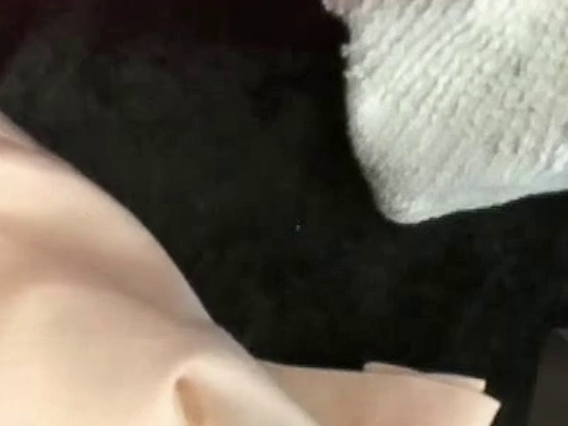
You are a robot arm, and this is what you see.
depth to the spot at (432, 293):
0.325 meters
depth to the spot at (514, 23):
0.264 meters
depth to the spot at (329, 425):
0.309 meters
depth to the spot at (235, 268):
0.306 meters
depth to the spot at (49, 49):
0.273 meters
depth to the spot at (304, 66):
0.294 meters
